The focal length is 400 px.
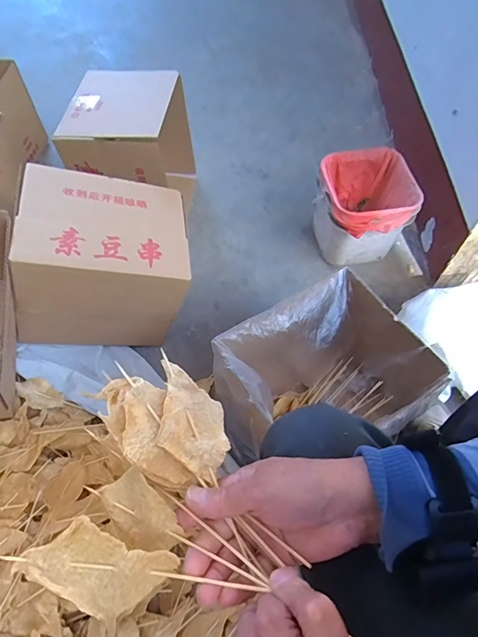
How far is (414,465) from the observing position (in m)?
0.282

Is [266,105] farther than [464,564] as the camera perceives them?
Yes

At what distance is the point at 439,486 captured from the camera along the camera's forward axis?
27.7 cm

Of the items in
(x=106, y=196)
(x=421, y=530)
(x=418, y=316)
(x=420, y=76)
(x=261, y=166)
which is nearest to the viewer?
(x=421, y=530)

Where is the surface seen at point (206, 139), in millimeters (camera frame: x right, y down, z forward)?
(-103, -572, 1279)

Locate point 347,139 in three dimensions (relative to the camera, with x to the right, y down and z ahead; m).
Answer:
(0.354, -0.585, 1.306)

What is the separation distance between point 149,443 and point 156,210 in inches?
22.46

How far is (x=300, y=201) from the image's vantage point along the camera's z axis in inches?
45.50

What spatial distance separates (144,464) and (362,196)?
0.952 meters

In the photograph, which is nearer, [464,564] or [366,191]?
[464,564]

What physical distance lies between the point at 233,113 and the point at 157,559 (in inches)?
54.59

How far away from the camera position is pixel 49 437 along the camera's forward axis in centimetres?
70.8

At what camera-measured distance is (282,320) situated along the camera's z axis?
0.693m

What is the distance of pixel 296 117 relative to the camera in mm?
1398

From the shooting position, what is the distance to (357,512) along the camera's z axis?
28.0 centimetres

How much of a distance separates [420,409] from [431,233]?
1.818 feet

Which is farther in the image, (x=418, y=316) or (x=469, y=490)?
(x=418, y=316)

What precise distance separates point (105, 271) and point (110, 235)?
7.8 centimetres

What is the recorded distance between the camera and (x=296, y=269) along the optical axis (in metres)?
1.048

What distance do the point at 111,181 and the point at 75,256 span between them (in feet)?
0.662

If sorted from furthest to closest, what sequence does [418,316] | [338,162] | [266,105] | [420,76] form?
[266,105] → [420,76] → [338,162] → [418,316]

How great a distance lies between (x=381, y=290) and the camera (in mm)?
988

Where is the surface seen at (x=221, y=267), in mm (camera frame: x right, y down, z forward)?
(-47, -135, 1052)
